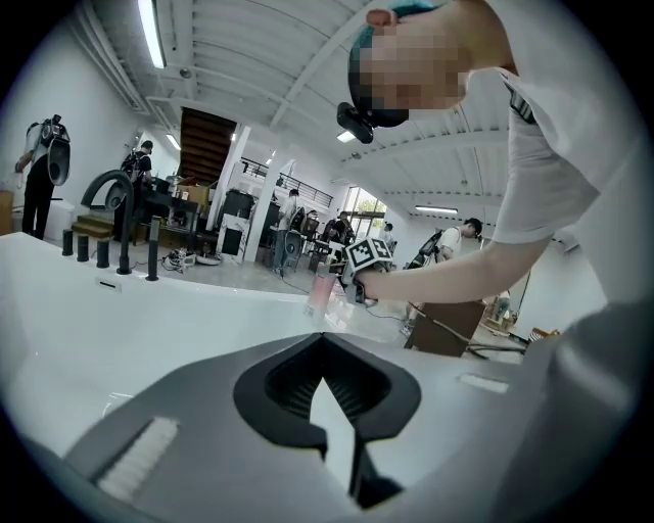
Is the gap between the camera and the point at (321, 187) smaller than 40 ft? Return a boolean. true
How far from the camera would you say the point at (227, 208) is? Along the camera's viewing axis, the point at (227, 208) is 8.8 ft out.
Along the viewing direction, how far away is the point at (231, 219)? The point at (231, 219) appears at a camera distance of 7.2 ft.
